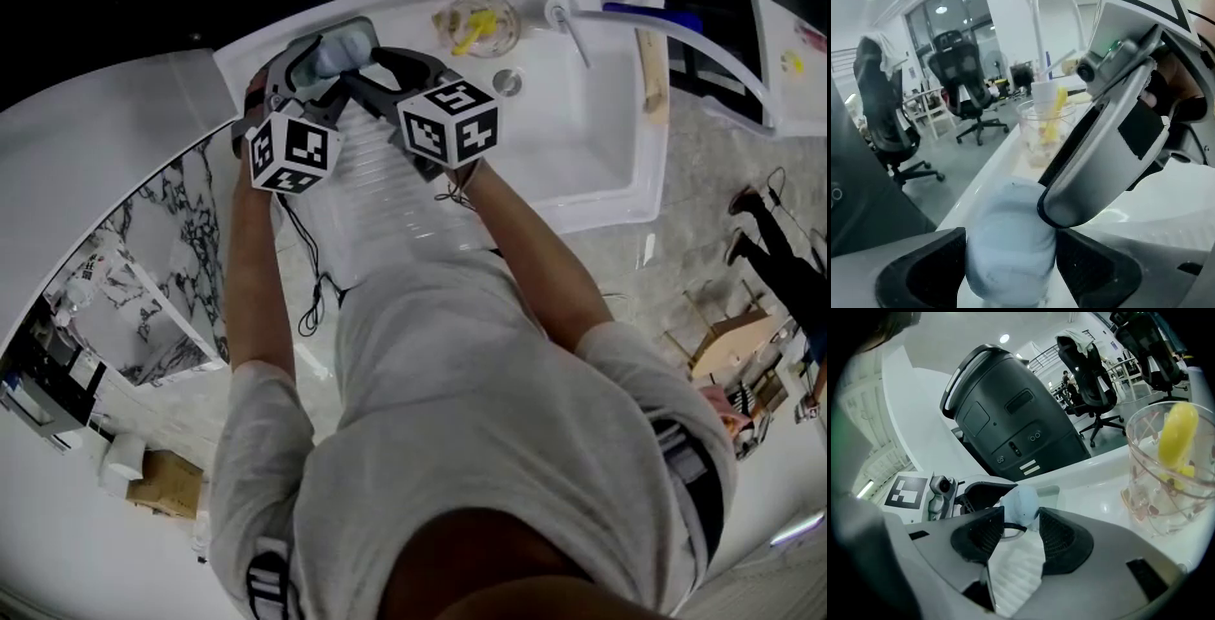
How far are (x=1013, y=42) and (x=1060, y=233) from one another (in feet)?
15.91

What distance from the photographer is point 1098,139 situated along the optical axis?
0.212 ft

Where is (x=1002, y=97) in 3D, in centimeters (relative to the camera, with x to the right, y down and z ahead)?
(-55.8, -159.1, 407.6)

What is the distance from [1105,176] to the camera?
6.5 cm

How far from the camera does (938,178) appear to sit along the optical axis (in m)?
1.09

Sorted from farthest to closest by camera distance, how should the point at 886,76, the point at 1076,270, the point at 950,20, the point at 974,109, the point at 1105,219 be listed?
1. the point at 950,20
2. the point at 974,109
3. the point at 886,76
4. the point at 1105,219
5. the point at 1076,270

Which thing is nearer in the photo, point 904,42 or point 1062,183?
point 1062,183

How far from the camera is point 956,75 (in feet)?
4.04

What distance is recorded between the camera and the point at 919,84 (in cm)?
445.1

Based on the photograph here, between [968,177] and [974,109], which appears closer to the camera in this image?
[968,177]

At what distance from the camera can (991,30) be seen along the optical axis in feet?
12.33

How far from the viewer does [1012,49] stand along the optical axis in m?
3.82

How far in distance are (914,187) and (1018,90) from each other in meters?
3.54

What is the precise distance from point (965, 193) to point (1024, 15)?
494.8cm

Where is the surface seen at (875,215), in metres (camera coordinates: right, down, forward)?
(-0.306, 0.132, 0.222)

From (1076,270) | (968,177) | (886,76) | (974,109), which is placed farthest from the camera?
(974,109)

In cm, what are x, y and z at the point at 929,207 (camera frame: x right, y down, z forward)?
(-61.3, 35.9, 86.5)

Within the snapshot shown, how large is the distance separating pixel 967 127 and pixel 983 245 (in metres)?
2.31

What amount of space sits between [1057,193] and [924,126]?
356.6 cm

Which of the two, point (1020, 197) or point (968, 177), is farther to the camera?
point (968, 177)

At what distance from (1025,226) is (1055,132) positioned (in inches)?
5.80

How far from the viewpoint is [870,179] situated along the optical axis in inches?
9.28

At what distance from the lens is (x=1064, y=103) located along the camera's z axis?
17.8 centimetres
